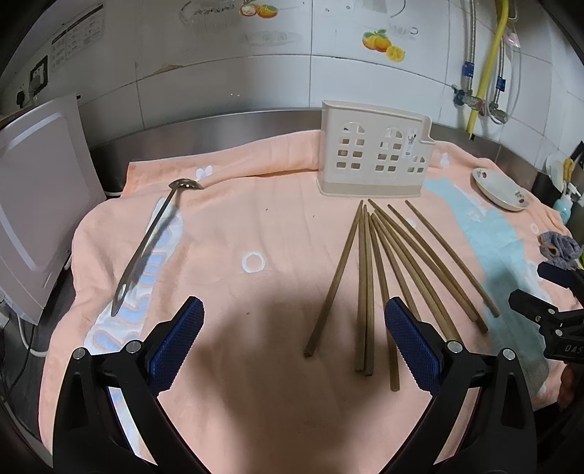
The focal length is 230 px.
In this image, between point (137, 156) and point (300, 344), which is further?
point (137, 156)

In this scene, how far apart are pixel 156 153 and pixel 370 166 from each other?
379 millimetres

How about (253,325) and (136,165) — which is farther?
(136,165)

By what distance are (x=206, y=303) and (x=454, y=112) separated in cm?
64.6

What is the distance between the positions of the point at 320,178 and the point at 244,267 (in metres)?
0.20

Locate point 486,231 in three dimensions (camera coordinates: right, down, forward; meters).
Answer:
(0.338, -0.007, 0.287)

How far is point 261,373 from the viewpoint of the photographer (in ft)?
0.50

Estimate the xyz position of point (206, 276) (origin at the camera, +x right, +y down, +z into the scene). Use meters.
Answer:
(-0.092, 0.043, 0.221)

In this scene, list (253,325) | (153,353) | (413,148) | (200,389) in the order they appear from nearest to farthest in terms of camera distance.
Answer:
(153,353), (200,389), (253,325), (413,148)

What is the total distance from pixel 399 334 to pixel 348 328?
0.10 metres

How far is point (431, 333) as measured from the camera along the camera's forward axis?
7.2 centimetres

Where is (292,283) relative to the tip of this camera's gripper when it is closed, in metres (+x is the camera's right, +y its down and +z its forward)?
(-0.001, 0.013, 0.088)

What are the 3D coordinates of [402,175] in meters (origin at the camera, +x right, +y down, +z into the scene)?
(0.176, -0.098, 0.324)

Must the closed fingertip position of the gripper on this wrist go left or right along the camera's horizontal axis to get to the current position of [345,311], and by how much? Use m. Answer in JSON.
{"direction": "right", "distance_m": 0.048}

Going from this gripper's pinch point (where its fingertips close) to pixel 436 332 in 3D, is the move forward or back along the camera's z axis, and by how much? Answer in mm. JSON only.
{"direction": "back", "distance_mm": 58}

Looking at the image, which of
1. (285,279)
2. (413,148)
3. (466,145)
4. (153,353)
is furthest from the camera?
(466,145)

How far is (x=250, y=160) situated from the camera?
1.200 feet

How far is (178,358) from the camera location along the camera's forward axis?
0.07 metres

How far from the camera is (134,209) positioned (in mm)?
263

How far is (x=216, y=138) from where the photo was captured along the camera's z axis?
0.36 meters

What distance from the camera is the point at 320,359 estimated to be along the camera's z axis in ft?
0.53

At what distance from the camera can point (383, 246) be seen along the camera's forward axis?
262 millimetres

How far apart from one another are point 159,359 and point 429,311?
0.746ft

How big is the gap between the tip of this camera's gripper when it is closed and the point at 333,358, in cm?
7.9

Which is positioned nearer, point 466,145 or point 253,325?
point 253,325

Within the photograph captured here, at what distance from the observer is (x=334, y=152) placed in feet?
0.98

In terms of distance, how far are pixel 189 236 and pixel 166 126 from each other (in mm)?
226
